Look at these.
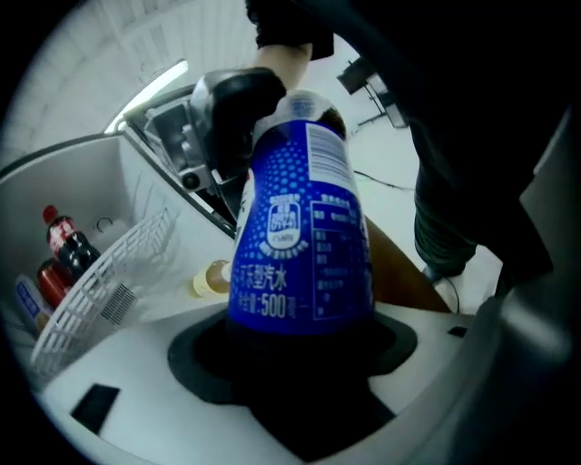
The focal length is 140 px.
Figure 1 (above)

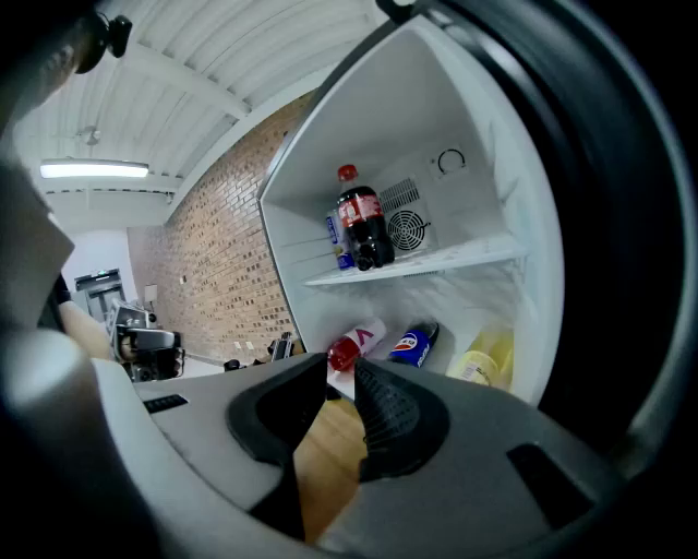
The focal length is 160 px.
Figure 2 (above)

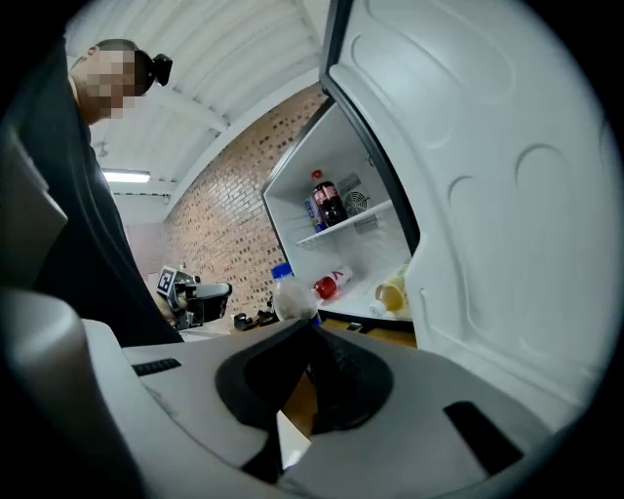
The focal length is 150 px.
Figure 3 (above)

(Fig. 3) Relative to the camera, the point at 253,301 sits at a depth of 172 cm.
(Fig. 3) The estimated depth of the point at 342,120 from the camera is 24 cm.
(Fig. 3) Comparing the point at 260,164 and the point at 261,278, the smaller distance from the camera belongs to the point at 260,164.
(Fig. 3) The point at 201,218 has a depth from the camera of 182 cm.
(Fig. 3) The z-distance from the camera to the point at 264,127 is 127 cm.
